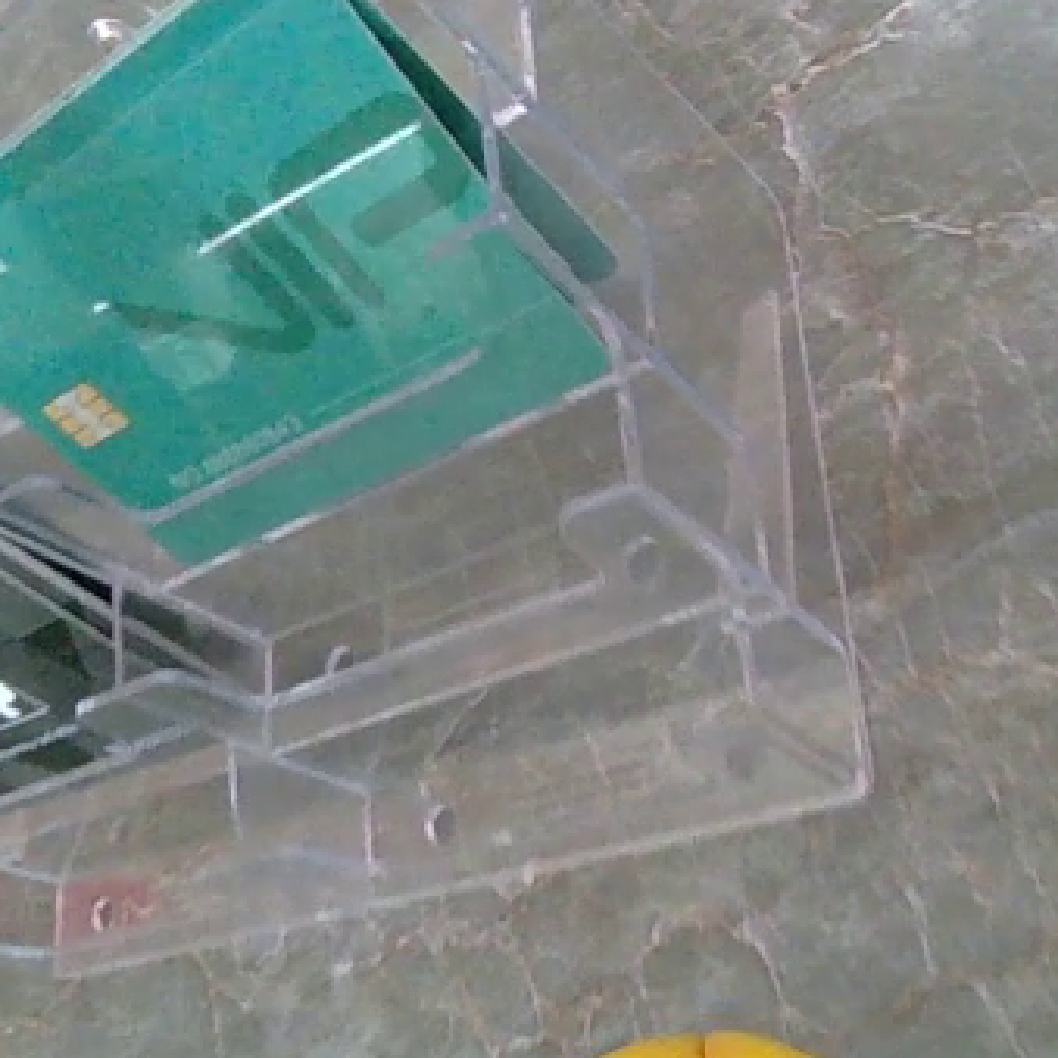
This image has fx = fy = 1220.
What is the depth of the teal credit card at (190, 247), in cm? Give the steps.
Physical size: about 5.9 cm
Edges: (70, 99), (381, 482)
Size in pixels = sqrt((381 - 70)^2 + (482 - 99)^2) = 493 px
Depth = focal length * physical size / size in pixels = 1220 * 5.9 / 493 = 14.6 cm
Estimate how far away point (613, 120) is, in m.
0.233
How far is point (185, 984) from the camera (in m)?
0.244
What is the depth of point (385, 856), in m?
0.220
